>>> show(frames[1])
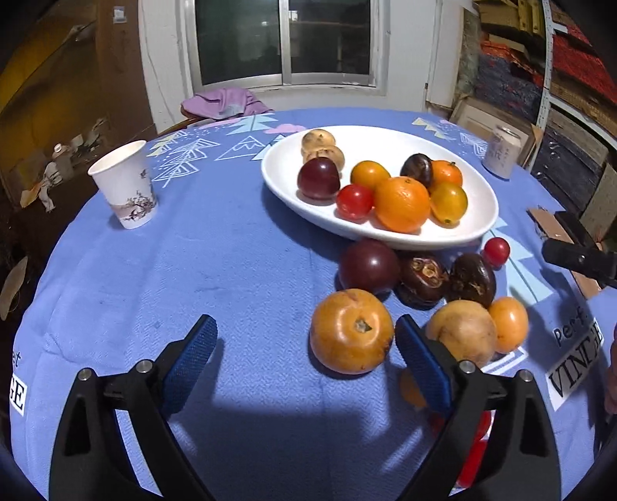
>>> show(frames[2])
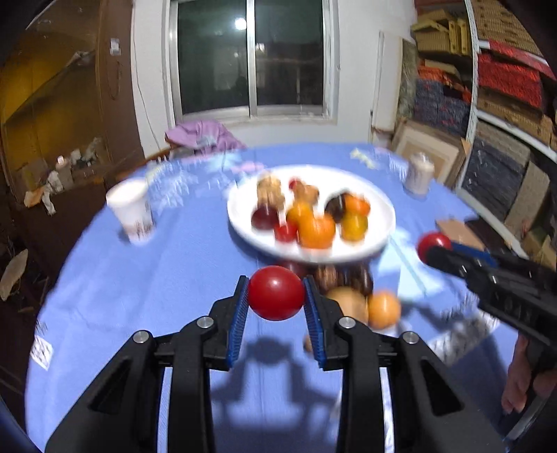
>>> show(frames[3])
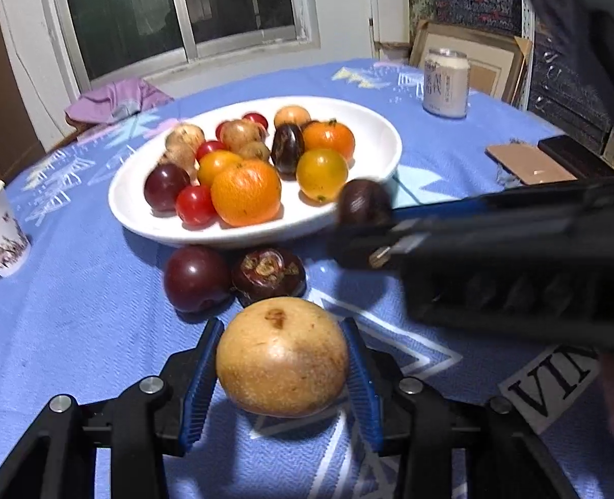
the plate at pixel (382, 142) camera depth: 0.261 m.
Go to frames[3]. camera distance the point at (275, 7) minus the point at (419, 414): 1.107 m.
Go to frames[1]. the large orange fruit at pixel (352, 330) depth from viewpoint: 0.105 m.
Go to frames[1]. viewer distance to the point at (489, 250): 0.164 m.
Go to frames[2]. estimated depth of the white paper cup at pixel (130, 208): 0.259 m.
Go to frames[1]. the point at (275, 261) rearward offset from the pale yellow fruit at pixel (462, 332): 0.084 m.
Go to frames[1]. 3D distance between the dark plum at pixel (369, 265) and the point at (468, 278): 0.069 m.
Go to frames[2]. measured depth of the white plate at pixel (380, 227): 0.292 m.
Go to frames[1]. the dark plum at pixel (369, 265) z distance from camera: 0.135 m.
